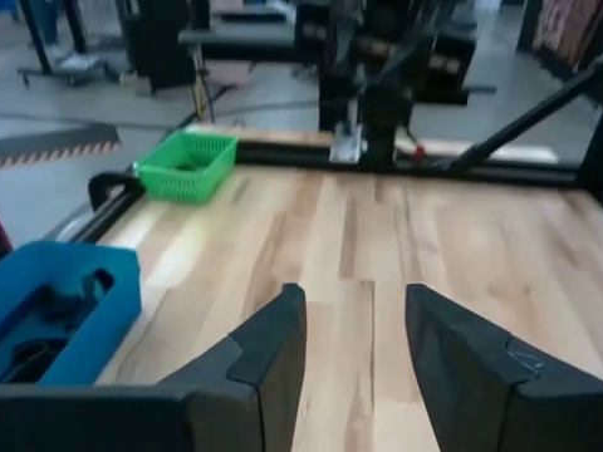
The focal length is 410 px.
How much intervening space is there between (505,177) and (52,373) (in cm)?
67.3

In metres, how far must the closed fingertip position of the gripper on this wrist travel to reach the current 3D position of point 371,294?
0.358

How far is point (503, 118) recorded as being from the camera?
3184 mm

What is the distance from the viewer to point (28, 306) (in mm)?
425

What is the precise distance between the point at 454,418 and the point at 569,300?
0.467m

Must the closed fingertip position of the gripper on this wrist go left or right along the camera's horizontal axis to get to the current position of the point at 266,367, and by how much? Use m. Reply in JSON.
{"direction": "left", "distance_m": 0.021}

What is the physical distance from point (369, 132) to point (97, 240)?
440 mm

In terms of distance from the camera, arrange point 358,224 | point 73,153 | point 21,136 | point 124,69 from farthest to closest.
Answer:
point 124,69
point 21,136
point 73,153
point 358,224

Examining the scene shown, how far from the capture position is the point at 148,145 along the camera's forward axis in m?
2.938

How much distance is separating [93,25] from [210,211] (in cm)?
547.9

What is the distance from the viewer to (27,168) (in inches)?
103.08

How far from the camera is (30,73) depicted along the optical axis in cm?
419.2

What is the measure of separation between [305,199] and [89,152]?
266.8 cm

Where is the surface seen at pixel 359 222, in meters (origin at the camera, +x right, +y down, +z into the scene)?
(0.084, -0.004, 0.578)

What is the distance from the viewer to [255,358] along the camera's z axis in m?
0.066

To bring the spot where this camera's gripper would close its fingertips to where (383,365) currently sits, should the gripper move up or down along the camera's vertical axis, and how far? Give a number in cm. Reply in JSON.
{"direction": "down", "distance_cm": 11.1}

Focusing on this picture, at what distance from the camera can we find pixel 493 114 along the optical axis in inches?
128.53

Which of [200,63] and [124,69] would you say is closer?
[200,63]

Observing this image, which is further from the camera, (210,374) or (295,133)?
(295,133)

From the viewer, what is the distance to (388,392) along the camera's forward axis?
0.354 m

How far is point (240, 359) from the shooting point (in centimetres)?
6.6

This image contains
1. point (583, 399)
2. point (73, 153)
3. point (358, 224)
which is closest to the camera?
point (583, 399)

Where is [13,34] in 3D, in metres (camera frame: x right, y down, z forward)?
(-3.711, -2.472, 5.402)

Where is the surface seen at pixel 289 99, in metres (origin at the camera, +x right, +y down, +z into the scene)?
(-0.093, -1.032, 3.347)

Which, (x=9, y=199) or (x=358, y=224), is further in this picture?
(x=9, y=199)

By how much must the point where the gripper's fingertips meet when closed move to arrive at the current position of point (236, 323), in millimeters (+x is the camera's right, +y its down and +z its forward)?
(-81, 80, 314)

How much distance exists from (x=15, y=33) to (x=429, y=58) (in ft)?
21.873
